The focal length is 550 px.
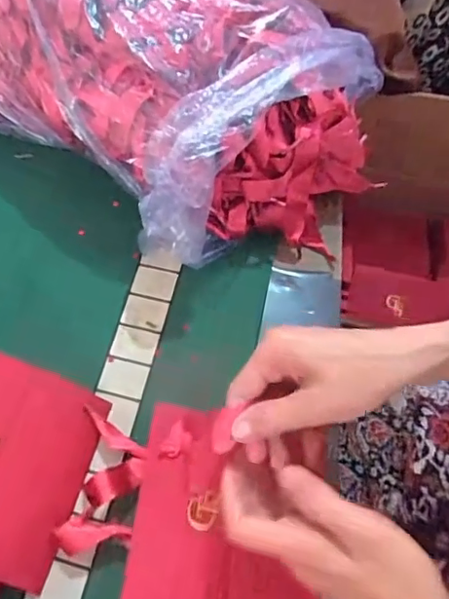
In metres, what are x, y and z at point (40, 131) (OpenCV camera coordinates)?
(-0.185, -0.170, 0.524)

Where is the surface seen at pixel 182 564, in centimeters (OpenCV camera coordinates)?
(-3.1, 18.0, 41.2)

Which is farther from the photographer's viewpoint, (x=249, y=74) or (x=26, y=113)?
(x=26, y=113)

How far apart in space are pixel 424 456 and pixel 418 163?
0.498 m

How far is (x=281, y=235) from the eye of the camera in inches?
21.00

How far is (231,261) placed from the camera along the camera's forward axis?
1.737ft

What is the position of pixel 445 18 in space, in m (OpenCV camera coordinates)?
(0.333, -0.427, 0.819)

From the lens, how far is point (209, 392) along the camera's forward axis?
482mm

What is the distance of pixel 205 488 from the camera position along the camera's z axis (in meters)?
0.433

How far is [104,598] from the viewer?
424 mm

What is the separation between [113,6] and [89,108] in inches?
3.49

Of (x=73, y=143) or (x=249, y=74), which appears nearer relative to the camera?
(x=249, y=74)

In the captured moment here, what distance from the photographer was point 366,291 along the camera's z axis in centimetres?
90.0

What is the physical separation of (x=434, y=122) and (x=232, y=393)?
0.596 metres

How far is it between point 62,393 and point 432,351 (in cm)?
27.2

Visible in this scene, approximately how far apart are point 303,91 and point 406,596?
35.4cm

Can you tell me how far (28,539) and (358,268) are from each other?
64.6 cm

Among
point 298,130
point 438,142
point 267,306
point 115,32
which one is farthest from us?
point 438,142

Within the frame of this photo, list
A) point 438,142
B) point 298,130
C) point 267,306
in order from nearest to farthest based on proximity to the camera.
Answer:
point 298,130 → point 267,306 → point 438,142

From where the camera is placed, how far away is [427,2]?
0.813 metres

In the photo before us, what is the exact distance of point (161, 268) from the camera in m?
0.525

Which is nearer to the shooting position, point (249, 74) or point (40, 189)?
point (249, 74)

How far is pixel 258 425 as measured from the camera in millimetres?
370
